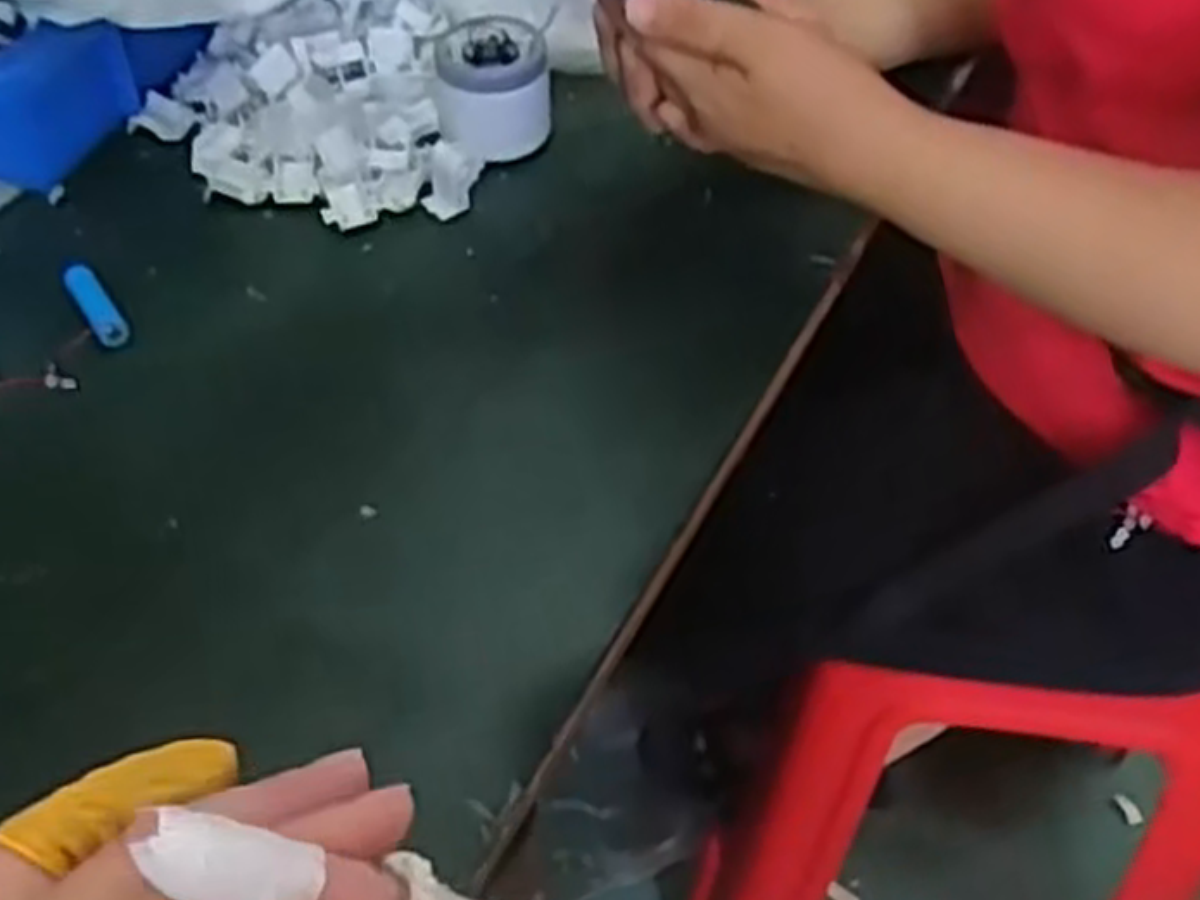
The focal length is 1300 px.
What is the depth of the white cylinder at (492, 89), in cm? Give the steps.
Endpoints: (492, 15), (492, 163)
Real size ≈ 7.7 cm
Size in pixels = 163 − 15 = 148 px
Distance = focal length × real size / size in pixels = 1300 × 7.7 / 148 = 67.6 cm
